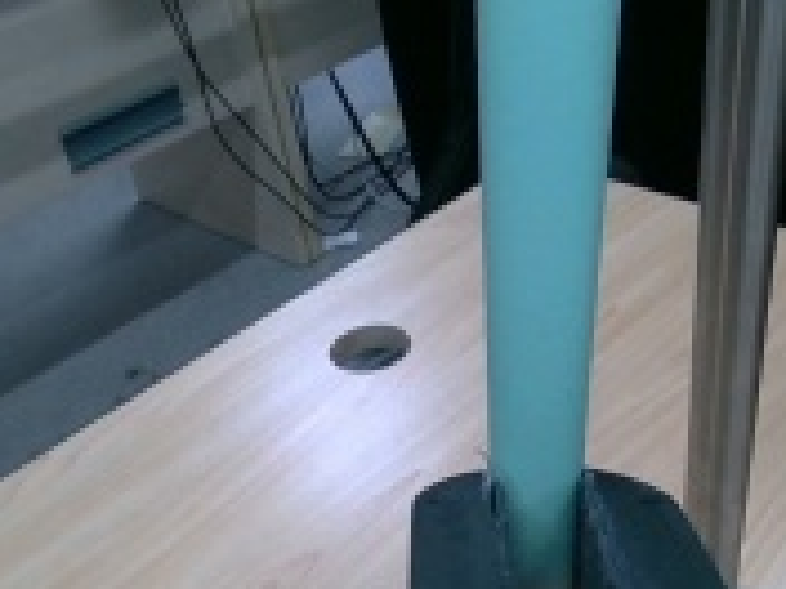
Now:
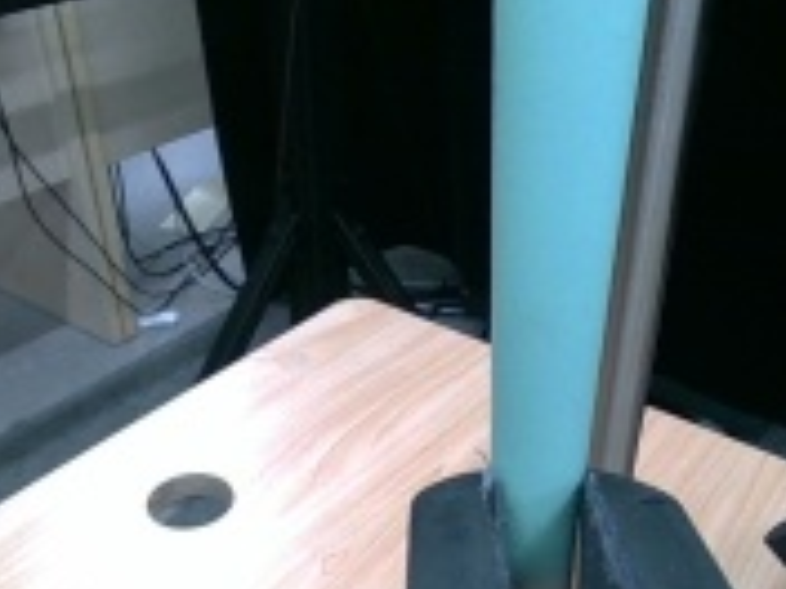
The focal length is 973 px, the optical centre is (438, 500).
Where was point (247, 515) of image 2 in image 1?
[425, 357]
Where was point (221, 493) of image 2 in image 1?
[399, 341]
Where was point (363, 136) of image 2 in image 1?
hidden
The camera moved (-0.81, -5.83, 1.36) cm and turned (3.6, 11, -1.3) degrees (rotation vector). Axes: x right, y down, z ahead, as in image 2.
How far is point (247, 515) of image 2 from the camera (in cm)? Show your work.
Same point in image 1: (425, 357)
Lens distortion: small
Corrected for the turn = (425, 357) rotated by (-3.6, -11, 1.3) degrees = (239, 414)
Shift in y = 414 − 515 = -101 px
Pixels from centre = 414 − 500 = -86 px
Depth = (focal length × move down − pixels from centre × move ahead) ÷ shift = (973 × (-5.83) − (-86) × 1.36) ÷ (-101) = (-5672.59 − (-116.96)) ÷ (-101) = -5555.63 ÷ (-101) = 55.0 cm
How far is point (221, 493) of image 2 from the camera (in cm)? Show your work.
Same point in image 1: (399, 341)
Lens distortion: small
Corrected for the turn = (399, 341) rotated by (-3.6, -11, 1.3) degrees = (212, 397)
Shift in y = 397 − 493 = -96 px
Pixels from centre = 397 − 500 = -103 px
Depth = (focal length × move down − pixels from centre × move ahead) ÷ shift = (973 × (-5.83) − (-103) × 1.36) ÷ (-96) = (-5672.59 − (-140.08)) ÷ (-96) = -5532.51 ÷ (-96) = 57.6 cm
